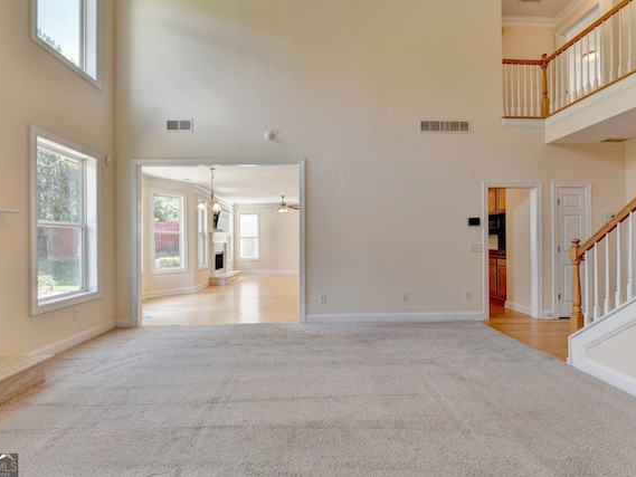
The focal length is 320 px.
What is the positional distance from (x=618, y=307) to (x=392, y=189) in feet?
8.79

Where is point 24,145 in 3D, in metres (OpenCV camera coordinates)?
(-2.77, -0.87, 2.86)

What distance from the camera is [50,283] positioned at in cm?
336

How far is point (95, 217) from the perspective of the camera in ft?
12.7

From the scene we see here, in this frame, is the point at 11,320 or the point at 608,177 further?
the point at 608,177

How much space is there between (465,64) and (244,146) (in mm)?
3404

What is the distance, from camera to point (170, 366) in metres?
2.93

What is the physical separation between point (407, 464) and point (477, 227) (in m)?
3.73

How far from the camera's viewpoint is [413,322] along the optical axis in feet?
14.8

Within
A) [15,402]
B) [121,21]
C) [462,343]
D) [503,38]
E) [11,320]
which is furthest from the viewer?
[503,38]

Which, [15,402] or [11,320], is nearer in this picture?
[15,402]

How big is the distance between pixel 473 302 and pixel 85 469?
4597 mm

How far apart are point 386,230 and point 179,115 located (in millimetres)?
3350

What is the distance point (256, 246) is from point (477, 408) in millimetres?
9962

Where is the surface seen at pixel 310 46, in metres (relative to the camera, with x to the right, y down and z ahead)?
(-0.12, -2.73, 4.49)

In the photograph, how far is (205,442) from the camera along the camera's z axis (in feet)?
6.01

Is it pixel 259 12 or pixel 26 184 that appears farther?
pixel 259 12

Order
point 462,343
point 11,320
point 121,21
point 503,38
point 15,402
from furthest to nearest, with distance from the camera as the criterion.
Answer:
point 503,38
point 121,21
point 462,343
point 11,320
point 15,402

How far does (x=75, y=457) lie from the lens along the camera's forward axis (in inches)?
66.1

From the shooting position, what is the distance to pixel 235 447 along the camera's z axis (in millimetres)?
1796

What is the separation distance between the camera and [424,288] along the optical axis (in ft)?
15.1

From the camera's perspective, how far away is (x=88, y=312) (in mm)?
3767

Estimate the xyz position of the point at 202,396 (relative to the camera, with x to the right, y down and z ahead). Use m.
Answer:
(-0.88, 1.20, 2.38)
